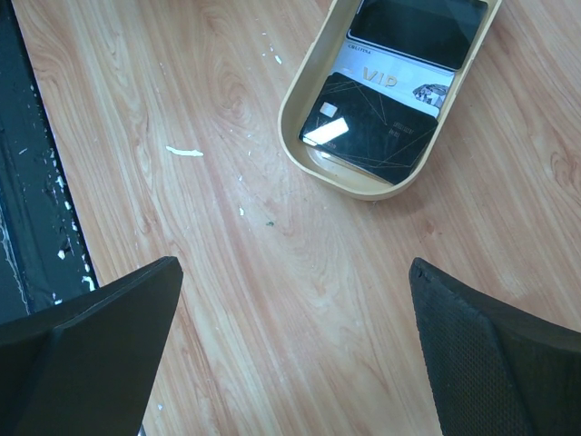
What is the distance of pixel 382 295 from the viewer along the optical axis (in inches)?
10.89

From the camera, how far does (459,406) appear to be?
0.322 feet

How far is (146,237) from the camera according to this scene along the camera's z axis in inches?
12.74

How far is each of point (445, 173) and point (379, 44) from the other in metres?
0.107

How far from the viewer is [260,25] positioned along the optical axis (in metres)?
0.321

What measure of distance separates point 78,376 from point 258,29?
30.2cm

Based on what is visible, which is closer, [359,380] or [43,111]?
[359,380]

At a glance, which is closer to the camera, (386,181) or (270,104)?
(386,181)

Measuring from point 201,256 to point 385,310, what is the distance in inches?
5.74

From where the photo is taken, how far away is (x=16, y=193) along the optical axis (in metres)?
0.358

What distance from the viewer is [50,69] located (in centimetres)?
36.4

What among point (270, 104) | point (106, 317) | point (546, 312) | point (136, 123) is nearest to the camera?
point (106, 317)

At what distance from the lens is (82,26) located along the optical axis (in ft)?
1.186

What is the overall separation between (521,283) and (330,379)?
0.147m

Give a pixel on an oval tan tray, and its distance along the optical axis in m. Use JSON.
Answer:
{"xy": [292, 109], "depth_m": 0.272}

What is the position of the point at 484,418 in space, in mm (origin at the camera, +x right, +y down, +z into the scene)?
(43, 44, 84)

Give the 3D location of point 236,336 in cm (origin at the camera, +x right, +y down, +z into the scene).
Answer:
(-4.0, 9.0, 29.8)

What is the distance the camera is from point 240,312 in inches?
11.78
